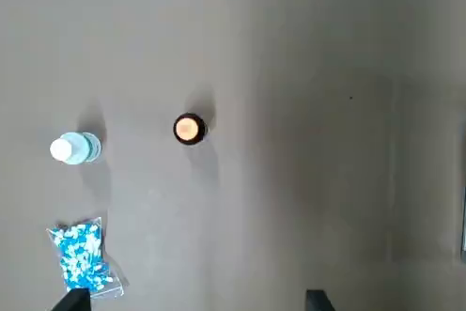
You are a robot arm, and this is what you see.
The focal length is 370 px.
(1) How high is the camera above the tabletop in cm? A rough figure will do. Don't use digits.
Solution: fifty-eight centimetres
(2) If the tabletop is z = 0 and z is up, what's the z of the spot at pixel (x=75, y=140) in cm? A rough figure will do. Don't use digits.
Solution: seven centimetres
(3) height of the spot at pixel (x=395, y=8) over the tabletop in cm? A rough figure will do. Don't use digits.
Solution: zero centimetres
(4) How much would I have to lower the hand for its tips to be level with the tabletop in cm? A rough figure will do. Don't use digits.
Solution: forty-three centimetres
